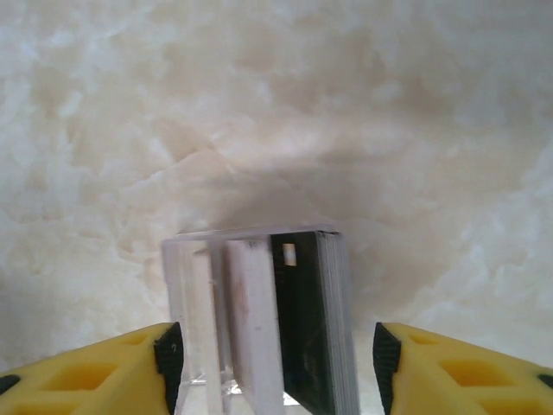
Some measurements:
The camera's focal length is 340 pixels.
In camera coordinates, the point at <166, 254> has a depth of 10 inches.
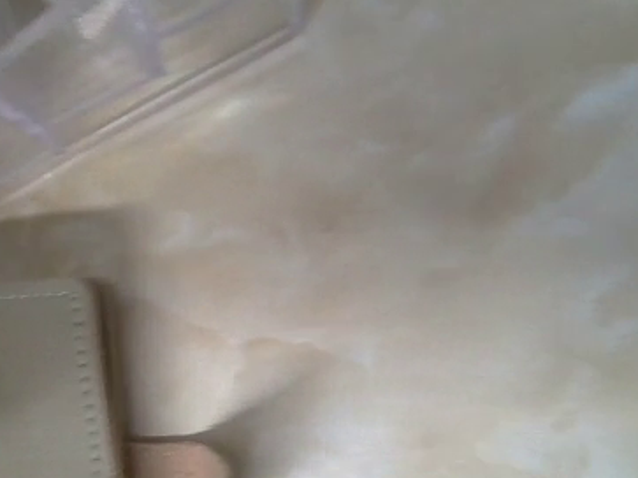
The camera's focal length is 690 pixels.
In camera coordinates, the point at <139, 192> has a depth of 6 inches.
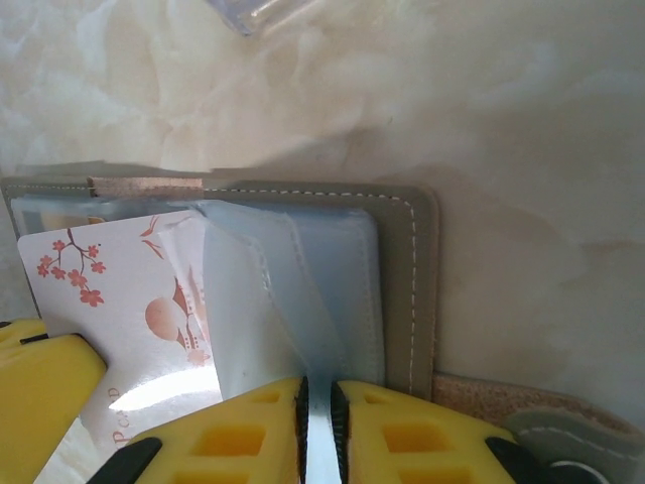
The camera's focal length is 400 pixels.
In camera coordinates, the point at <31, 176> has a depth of 6 inches.
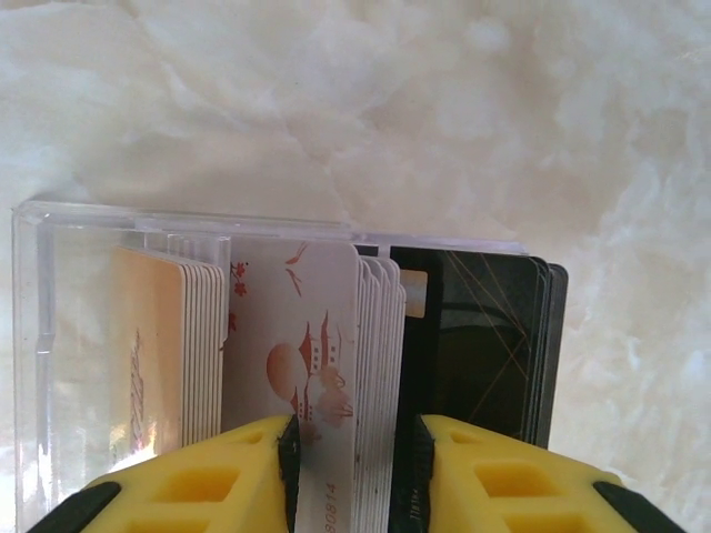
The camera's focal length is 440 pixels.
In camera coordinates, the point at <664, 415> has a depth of 9 inches.
